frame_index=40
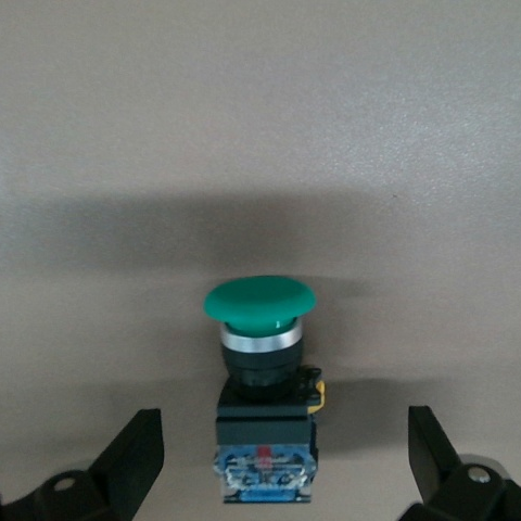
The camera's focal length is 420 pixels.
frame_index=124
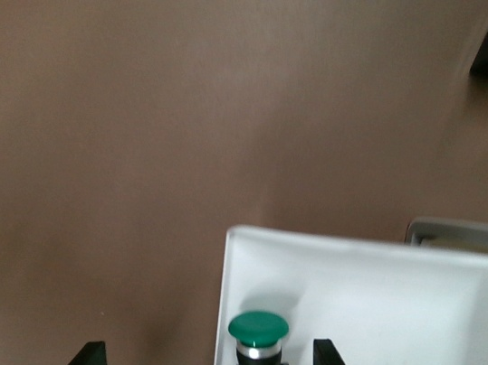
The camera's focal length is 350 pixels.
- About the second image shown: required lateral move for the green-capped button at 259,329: right
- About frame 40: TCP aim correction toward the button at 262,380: left 0.6 cm, then up 2.4 cm
